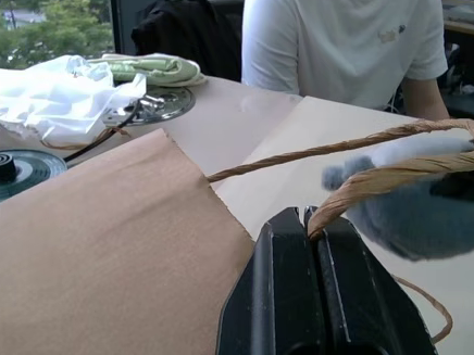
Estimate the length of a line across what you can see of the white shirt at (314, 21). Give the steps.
Physical size ≈ 41.0 cm
Edge pixels: (244, 19), (443, 26)
Size in pixels = √((443 − 244)² + (26 − 19)²) = 199 px
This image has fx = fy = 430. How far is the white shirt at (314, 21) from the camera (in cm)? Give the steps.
Distance = focal length × physical size / size in pixels = 430 × 41.0 / 199 = 88.6 cm
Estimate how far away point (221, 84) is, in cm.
78.2
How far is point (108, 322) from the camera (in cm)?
10.2
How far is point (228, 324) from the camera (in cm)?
6.4
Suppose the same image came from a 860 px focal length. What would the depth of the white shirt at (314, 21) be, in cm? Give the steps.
Distance = focal length × physical size / size in pixels = 860 × 41.0 / 199 = 177.2 cm
